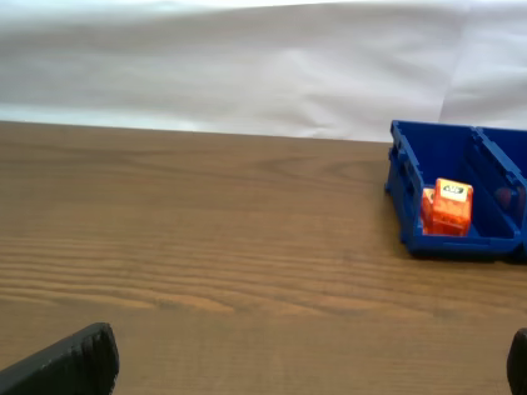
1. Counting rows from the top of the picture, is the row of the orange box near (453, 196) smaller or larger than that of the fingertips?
smaller
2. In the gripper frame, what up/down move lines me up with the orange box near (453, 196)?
down: 99 mm
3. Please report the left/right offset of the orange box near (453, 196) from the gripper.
right: 128 mm
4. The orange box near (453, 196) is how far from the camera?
399 mm
